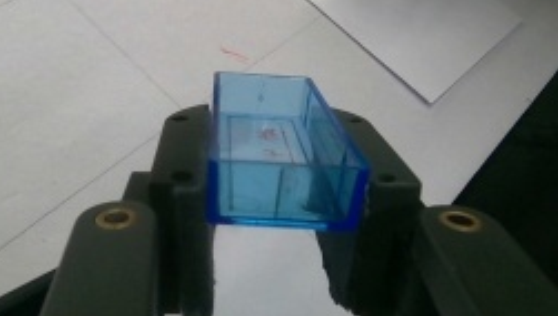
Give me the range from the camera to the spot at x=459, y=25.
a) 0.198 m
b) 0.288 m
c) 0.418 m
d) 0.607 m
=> b) 0.288 m
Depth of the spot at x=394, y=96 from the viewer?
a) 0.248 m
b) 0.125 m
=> a) 0.248 m
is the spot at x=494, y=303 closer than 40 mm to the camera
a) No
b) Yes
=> a) No
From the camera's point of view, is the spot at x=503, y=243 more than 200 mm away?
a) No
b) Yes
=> a) No
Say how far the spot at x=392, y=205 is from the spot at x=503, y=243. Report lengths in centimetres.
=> 1.9 cm
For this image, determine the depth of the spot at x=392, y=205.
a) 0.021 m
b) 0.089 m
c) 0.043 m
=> b) 0.089 m
